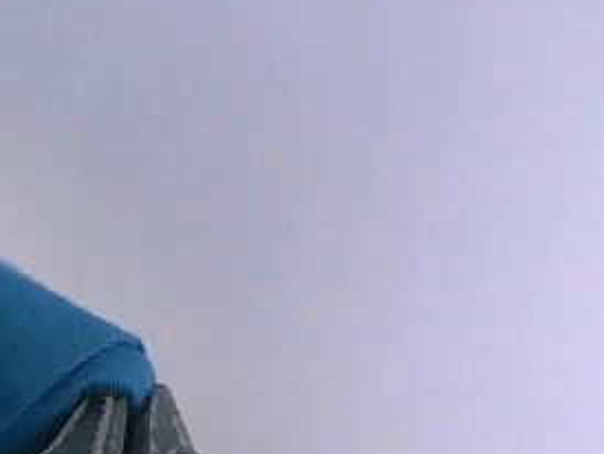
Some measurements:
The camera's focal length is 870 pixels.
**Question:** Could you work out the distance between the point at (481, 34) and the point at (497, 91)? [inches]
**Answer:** Approx. 1.5 inches.

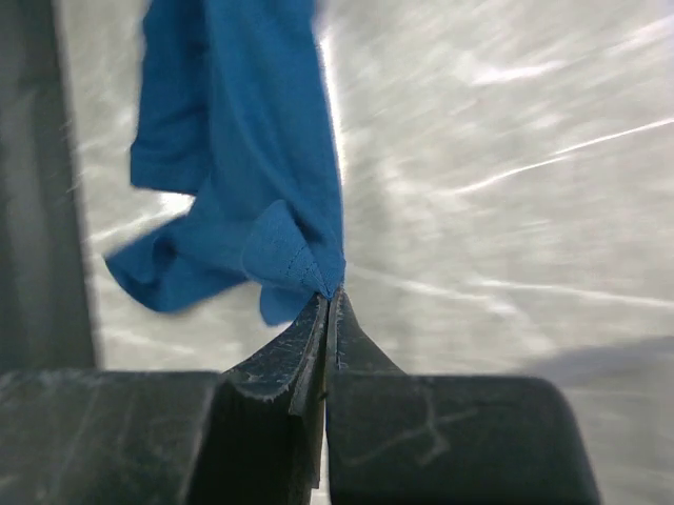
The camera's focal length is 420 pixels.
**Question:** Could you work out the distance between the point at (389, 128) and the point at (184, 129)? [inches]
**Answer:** Approx. 8.4 inches.

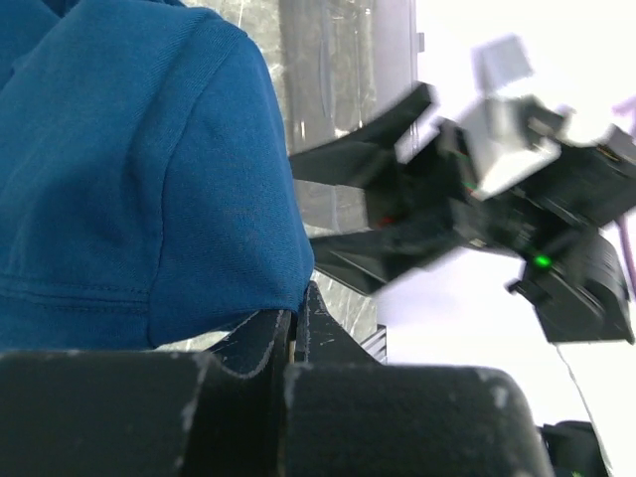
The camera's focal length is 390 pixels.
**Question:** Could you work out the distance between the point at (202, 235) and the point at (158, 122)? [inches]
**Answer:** Approx. 1.3 inches.

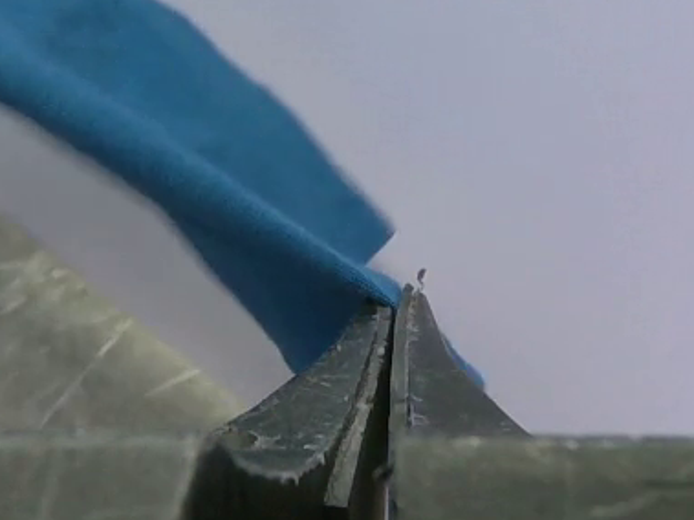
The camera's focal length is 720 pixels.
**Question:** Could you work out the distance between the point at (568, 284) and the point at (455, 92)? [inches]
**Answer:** Approx. 7.0 inches.

